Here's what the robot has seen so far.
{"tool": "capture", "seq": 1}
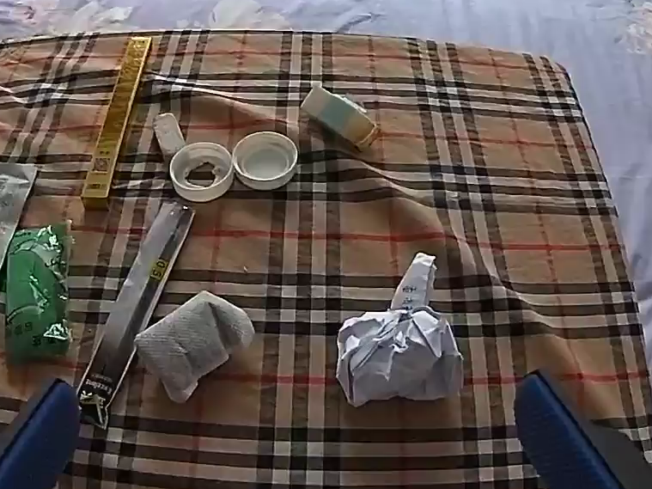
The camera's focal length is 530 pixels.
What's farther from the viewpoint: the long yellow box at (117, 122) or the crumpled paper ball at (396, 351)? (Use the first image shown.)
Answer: long yellow box
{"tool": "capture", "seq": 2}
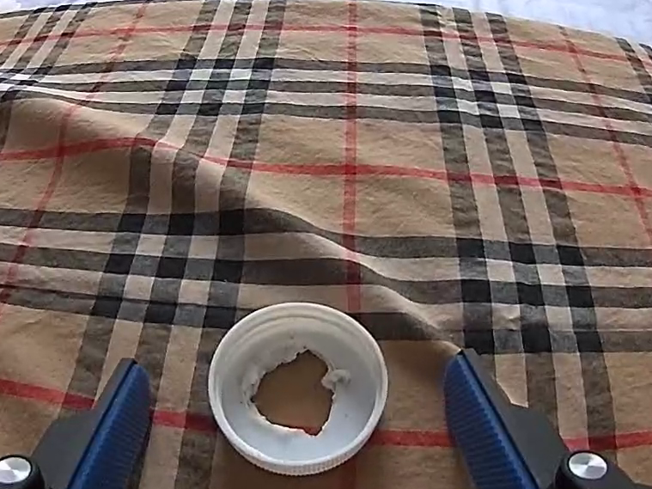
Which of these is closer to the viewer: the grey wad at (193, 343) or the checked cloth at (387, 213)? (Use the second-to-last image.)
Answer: grey wad
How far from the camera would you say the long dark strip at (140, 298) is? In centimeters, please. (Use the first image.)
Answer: 28.5
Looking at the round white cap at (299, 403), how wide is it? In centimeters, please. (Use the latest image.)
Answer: 4.0
